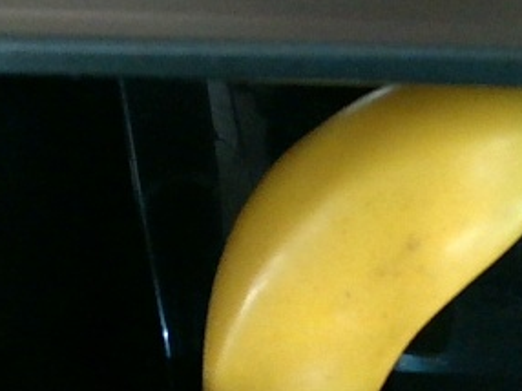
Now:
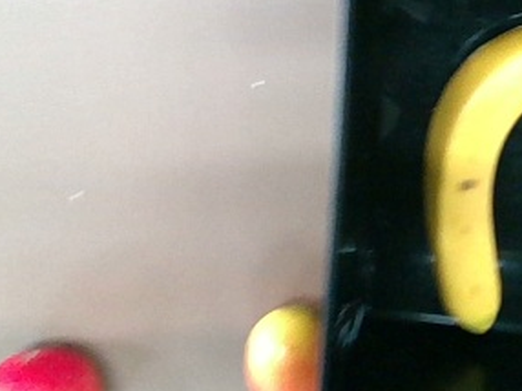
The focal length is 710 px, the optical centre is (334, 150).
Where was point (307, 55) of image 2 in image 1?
out of view
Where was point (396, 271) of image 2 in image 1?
out of view
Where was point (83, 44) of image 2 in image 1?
out of view
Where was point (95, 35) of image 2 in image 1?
out of view
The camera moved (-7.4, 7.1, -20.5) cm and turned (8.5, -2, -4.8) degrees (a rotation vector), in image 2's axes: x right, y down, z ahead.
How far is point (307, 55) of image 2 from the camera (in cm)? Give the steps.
In image 1: out of view, so can't triangulate
Depth ≈ 40.1 cm
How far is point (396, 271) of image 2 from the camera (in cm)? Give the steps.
In image 1: out of view, so can't triangulate
Depth ≈ 44.2 cm
